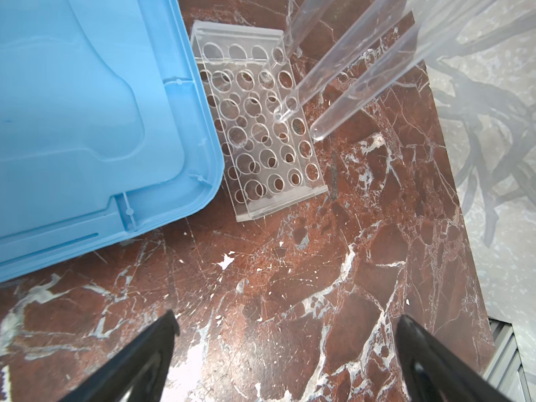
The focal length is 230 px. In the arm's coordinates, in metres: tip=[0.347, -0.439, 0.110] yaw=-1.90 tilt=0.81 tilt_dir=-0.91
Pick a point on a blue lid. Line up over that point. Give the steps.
Blue lid: pixel (94, 158)
Going straight down, the gripper lands at: (219, 291)
Gap right in the image ≈ -0.085 m
Gap up in the image ≈ 0.084 m
Image right, in the arm's axes = (cos(yaw), sin(yaw)) = (cos(-1.90), sin(-1.90)) = (-0.323, -0.946)
Image up, in the arm's axes = (-sin(yaw), cos(yaw)) = (0.946, -0.323)
Move = gap right × image right + gap up × image up = -0.085 × (-0.323, -0.946) + 0.084 × (0.946, -0.323) = (0.107, 0.053) m
Goal = tip + move = (0.347, -0.439) + (0.107, 0.053) = (0.454, -0.386) m
Distance to move = √(0.107² + 0.053²) = 0.119 m
Lined up before the move (within 0.02 m)? 0.119 ≥ 0.02, so no
